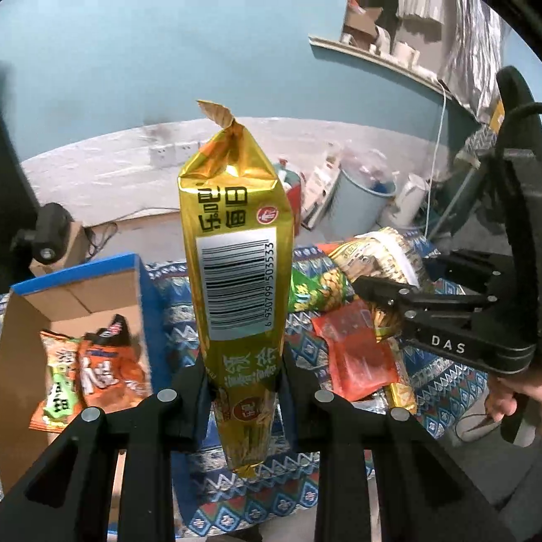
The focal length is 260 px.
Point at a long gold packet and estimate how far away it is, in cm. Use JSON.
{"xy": [236, 267], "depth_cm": 7.3}
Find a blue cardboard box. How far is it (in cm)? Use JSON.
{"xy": [78, 317], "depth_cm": 35.4}
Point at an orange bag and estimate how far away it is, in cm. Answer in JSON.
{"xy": [107, 367], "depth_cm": 25.4}
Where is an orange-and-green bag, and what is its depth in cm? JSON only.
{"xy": [57, 387], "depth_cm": 24.0}
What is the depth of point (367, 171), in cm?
74.8
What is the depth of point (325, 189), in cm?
88.3
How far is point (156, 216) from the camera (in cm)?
99.0
